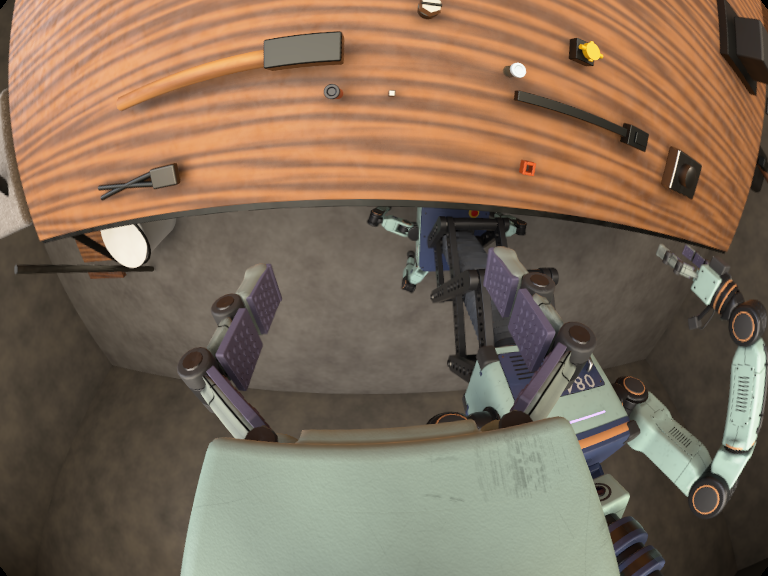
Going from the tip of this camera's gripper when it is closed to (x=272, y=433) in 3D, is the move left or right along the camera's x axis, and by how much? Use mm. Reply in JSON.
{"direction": "left", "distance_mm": 22}

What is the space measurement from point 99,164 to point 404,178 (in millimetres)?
815

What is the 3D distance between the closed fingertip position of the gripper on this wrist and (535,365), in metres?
0.08

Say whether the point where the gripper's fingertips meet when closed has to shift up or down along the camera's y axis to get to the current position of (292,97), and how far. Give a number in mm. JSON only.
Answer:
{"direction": "up", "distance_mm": 354}

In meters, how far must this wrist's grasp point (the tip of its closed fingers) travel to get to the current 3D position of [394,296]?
1.65

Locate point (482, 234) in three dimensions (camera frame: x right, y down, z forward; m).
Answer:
(0.420, -0.228, 1.156)

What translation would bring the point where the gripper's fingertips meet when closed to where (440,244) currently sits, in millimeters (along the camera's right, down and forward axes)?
(234, -171, 1010)

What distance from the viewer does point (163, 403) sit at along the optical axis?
2057 mm

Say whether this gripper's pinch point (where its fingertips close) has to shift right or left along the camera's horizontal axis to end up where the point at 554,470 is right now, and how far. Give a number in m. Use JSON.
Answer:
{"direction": "right", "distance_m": 0.032}

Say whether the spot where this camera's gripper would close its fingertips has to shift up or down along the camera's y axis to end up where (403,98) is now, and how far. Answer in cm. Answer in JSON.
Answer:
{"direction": "up", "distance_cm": 34.8}

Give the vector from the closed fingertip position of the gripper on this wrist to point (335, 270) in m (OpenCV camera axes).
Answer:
(-0.282, -0.095, 1.513)

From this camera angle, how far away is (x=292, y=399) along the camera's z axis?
7.615 feet

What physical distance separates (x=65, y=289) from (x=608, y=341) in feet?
18.37

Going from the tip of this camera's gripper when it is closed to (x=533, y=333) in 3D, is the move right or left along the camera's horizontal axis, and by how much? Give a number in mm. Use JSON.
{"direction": "right", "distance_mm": 57}

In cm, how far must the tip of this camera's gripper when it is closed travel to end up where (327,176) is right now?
47.2

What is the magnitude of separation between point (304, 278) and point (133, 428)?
7.817 feet

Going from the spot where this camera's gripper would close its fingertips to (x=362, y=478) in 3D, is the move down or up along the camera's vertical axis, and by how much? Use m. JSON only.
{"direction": "down", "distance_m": 0.040}

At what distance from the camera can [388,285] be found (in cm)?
173.2

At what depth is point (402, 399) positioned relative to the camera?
2384 millimetres

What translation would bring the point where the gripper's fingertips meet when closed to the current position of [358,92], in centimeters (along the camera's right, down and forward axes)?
(-4.6, -35.6, 30.5)
